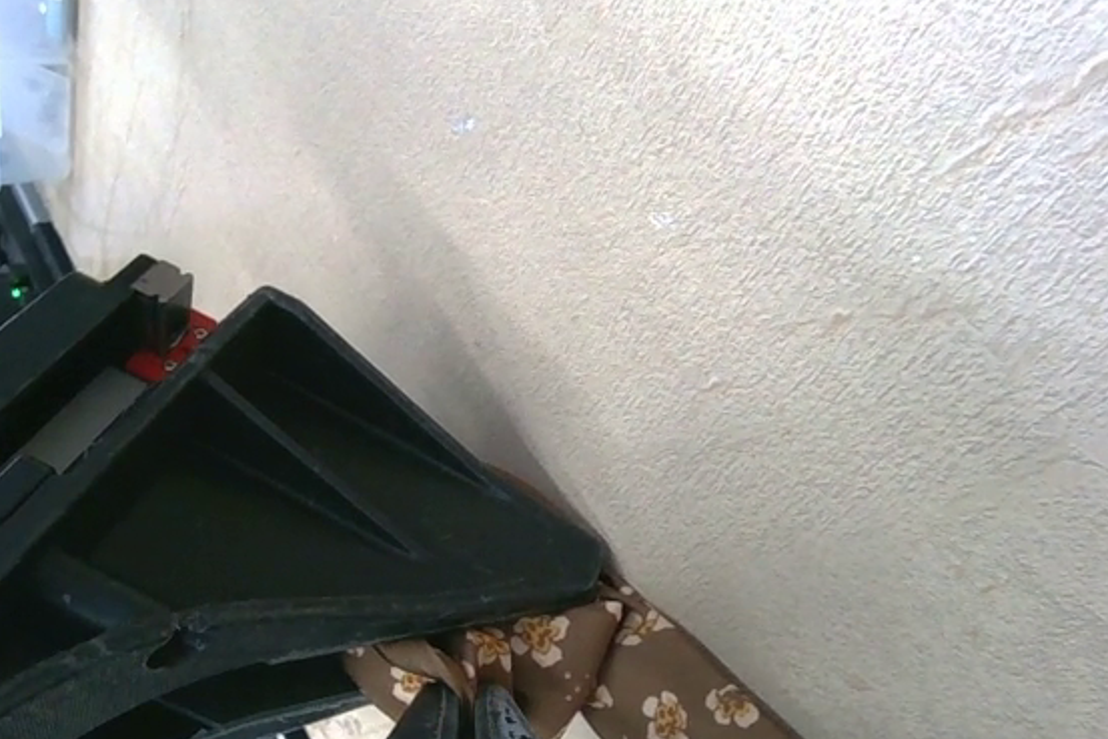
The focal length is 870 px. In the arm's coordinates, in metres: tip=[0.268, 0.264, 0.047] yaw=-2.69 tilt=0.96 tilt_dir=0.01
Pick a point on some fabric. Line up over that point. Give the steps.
Fabric: pixel (600, 659)
Where the gripper would land: (576, 640)
Offset right in the image ≈ 0.004 m
Offset up in the image ≈ -0.004 m
Image right, in the arm's axes = (cos(yaw), sin(yaw)) = (cos(-2.69), sin(-2.69)) = (-0.900, -0.436)
Image up, in the arm's axes = (-sin(yaw), cos(yaw)) = (0.436, -0.900)
Move = offset right × image right + offset up × image up = 0.004 × (-0.900, -0.436) + (-0.004) × (0.436, -0.900) = (-0.005, 0.002) m
Target = tip + move = (0.268, 0.264) + (-0.005, 0.002) = (0.263, 0.266) m
Length of the move = √((-0.005)² + 0.002²) = 0.005 m
Lined up before the move (within 0.02 m)? 0.005 < 0.02, so yes
